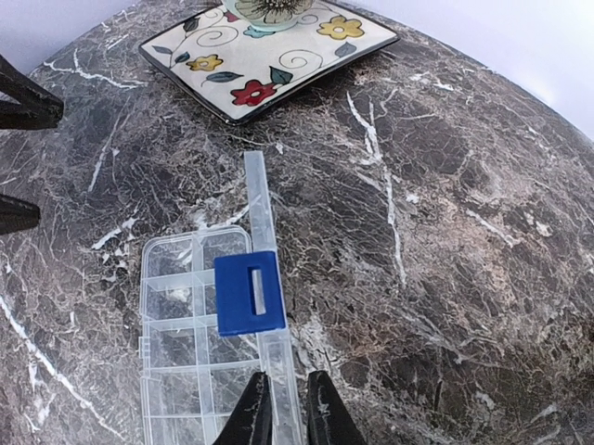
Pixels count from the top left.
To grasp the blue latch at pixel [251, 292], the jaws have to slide left.
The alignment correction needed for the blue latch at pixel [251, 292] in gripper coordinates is 0.011 metres left and 0.028 metres up.
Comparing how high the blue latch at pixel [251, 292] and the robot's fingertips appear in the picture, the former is higher.
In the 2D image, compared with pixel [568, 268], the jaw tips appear lower.
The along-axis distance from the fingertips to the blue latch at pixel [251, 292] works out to 0.013 metres.
